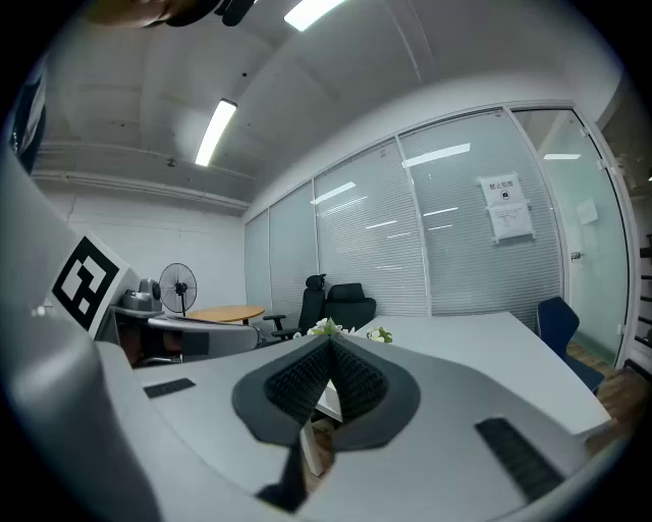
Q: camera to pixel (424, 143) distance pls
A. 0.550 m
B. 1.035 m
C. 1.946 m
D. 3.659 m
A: B
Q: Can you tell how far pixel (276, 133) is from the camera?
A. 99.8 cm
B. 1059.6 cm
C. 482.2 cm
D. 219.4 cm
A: D
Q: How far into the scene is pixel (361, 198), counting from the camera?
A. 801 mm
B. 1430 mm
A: B
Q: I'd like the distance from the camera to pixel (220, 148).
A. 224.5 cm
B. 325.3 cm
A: A
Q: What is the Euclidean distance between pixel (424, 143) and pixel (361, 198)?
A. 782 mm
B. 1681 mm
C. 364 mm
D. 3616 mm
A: A
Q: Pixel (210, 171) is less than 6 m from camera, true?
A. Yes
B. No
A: A
